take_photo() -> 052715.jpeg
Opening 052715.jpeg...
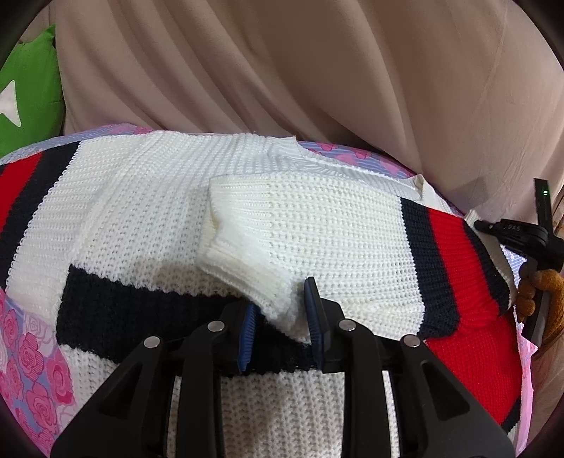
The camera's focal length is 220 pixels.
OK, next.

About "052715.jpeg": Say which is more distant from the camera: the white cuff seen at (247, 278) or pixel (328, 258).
pixel (328, 258)
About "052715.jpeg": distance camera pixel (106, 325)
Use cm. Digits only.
8.6
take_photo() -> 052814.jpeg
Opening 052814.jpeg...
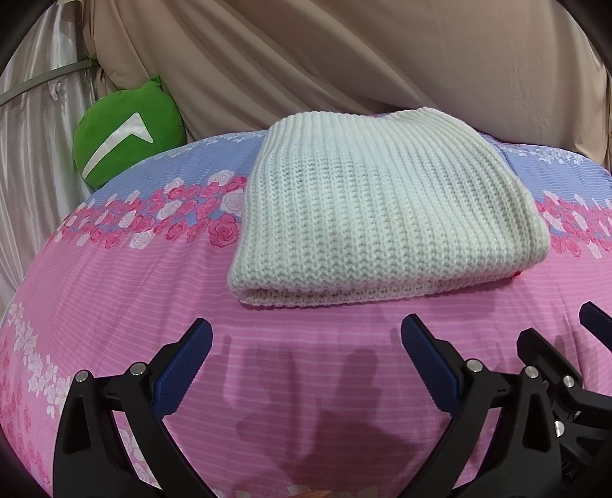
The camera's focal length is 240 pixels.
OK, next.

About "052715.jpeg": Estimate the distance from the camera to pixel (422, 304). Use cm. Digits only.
13.6
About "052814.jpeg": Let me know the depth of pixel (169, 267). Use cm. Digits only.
19.2
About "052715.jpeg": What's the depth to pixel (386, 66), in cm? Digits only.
20.4
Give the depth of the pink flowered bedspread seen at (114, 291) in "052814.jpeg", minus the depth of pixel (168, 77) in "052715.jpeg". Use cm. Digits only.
-7.3
